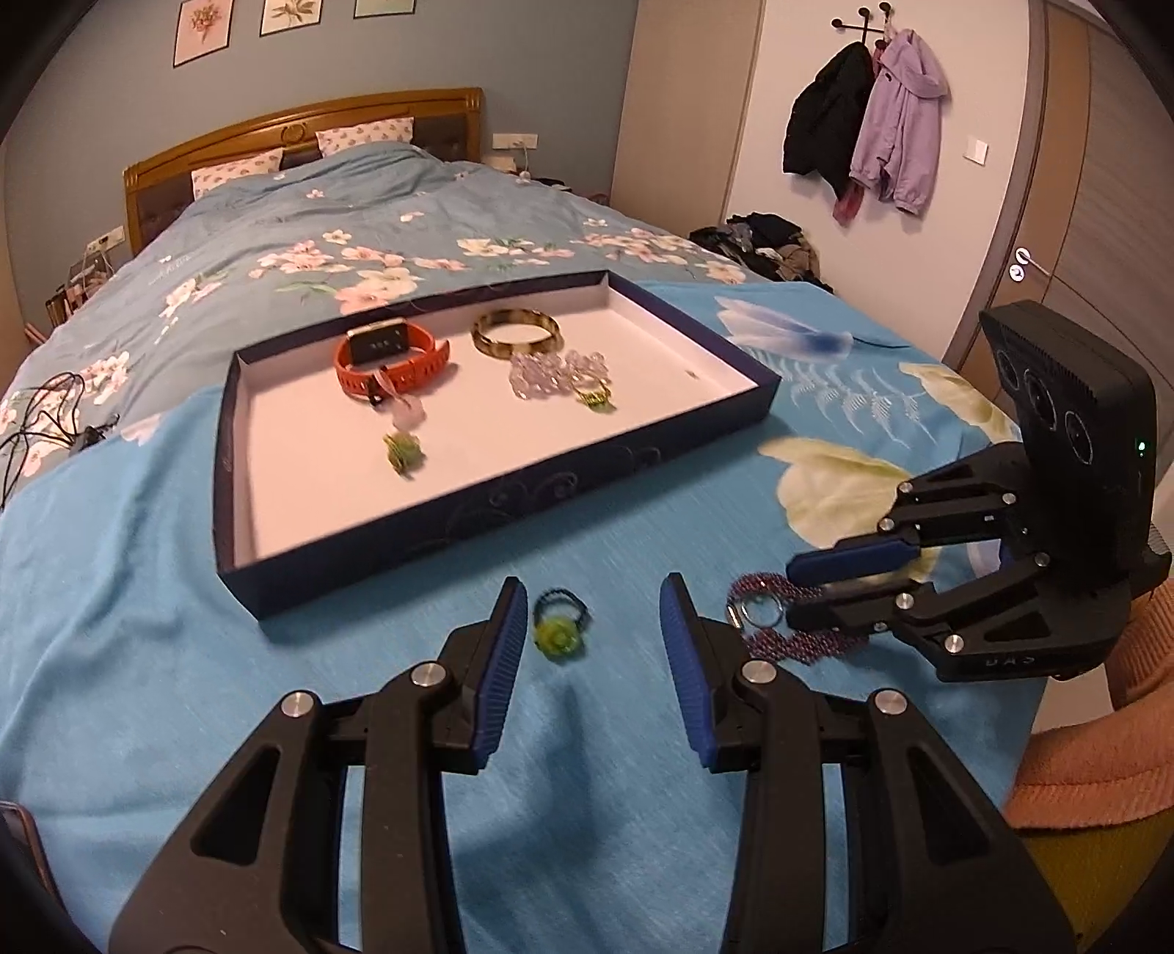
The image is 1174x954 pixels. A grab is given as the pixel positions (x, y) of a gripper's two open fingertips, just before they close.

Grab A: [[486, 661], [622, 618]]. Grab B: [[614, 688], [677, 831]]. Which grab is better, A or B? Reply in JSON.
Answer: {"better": "A", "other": "misses"}

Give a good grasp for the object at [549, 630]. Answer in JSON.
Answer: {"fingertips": [[521, 700], [586, 585]]}

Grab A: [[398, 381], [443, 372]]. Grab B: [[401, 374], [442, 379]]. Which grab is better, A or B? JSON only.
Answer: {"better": "B", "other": "finger_hits_object"}

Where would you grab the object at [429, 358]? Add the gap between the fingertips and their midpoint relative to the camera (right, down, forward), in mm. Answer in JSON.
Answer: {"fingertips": [[374, 423], [461, 349]], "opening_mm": 86, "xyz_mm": [-99, -53, 246]}

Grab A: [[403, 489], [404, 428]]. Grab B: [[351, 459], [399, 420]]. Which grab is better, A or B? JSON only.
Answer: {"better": "A", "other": "misses"}

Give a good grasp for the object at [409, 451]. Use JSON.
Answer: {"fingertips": [[367, 465], [442, 448]]}

